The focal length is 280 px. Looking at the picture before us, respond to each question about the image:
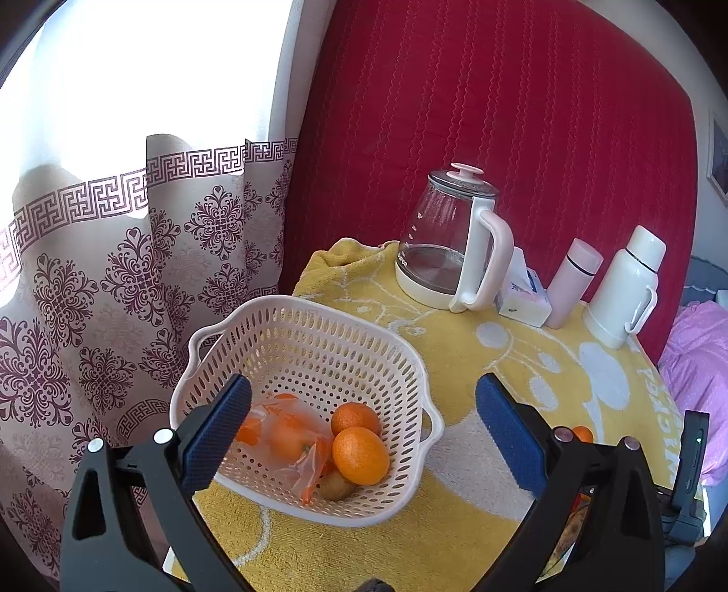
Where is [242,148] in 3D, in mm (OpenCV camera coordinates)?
(-217, -274, 427)

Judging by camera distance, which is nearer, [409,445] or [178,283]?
[409,445]

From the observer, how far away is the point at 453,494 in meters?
0.186

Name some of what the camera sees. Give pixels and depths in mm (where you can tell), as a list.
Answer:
- kiwi [337, 486]: 166 mm
- patterned curtain [113, 254]
- white perforated basket [412, 359]: 229 mm

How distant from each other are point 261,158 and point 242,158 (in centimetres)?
14.3

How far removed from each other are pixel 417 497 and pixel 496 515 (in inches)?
3.07

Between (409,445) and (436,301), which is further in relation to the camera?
(436,301)

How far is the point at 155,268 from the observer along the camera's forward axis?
301 mm

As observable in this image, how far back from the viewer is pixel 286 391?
0.245 metres

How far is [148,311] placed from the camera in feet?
1.007

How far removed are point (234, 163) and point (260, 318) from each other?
34.9cm

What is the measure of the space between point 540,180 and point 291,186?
796mm

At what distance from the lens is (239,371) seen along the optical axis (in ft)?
0.711

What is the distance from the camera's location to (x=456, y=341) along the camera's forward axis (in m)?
0.345

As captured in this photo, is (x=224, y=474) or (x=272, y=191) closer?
(x=224, y=474)

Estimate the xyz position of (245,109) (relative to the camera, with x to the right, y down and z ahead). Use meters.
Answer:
(-0.243, -0.395, 0.456)

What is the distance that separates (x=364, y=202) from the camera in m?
0.814

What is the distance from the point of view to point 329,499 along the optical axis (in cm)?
16.6
